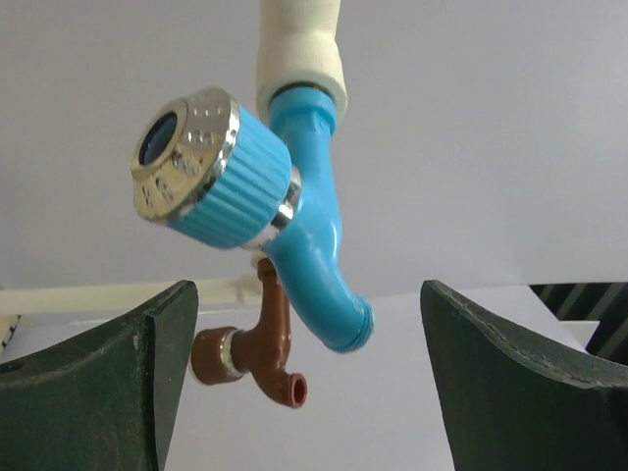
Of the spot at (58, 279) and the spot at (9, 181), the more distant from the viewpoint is the spot at (58, 279).
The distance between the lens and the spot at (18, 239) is 595 millimetres.
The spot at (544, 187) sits 679 millimetres from the camera.
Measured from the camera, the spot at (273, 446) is 570 millimetres away.
